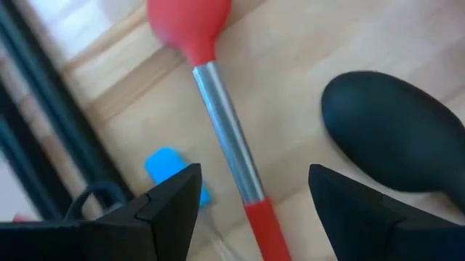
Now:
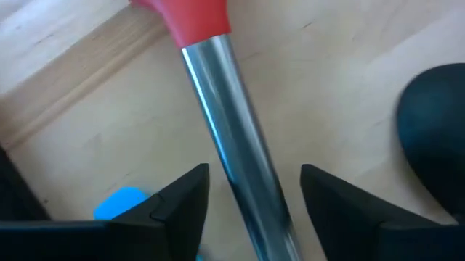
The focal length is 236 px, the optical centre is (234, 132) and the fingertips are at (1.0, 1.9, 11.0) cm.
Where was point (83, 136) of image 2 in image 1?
[140, 119]
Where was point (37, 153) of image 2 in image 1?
[112, 130]
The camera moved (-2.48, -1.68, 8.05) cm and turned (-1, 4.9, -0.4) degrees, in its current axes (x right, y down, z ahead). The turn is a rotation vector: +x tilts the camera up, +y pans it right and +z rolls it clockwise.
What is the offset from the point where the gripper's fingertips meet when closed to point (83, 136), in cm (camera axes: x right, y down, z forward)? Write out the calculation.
Same point in image 1: (140, 119)
Lens distortion: small
With the camera's turn undone = (140, 119) rotated by (1, -4.9, 0.4) degrees = (116, 114)
Parallax in x = 116 - 83 = 33 px
Pixels from centre = 116 - 234 = -118 px
Depth = (focal length * move right - pixels from centre * move ahead) / parallax = (236 * (-2.48) - (-118) * 8.05) / 33 = (-585.28 - (-949.9)) / 33 = 364.62 / 33 = 11.0 cm
Right of the camera = (x - centre x) * depth / focal length = (83 - 234) * 11.0 / 236 = -7.0 cm
Down from the camera = (y - centre y) * depth / focal length = (136 - 132) * 11.0 / 236 = 0.2 cm
Offset = (right, down, depth) - fingertips = (-7.0, 0.2, 11.0) - (1.0, 1.9, 11.0) = (-8.0, -1.7, 0.0) cm
Would the fingertips close on that exact spot? no
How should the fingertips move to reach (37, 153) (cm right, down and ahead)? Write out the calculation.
Same point in image 1: (112, 130)
Lens distortion: small
With the camera's turn undone = (112, 130) rotated by (1, -4.9, 0.4) degrees = (85, 125)
Parallax in x = 85 - 37 = 48 px
Pixels from centre = 85 - 234 = -149 px
Depth = (focal length * move right - pixels from centre * move ahead) / parallax = (236 * (-2.48) - (-149) * 8.05) / 48 = (-585.28 - (-1199.45)) / 48 = 614.17 / 48 = 12.8 cm
Right of the camera: about -10.9 cm
Down from the camera: about 1.1 cm
Offset = (right, down, depth) - fingertips = (-10.9, 1.1, 12.8) - (1.0, 1.9, 11.0) = (-11.9, -0.8, 1.8) cm
Would the fingertips close on that exact spot? no
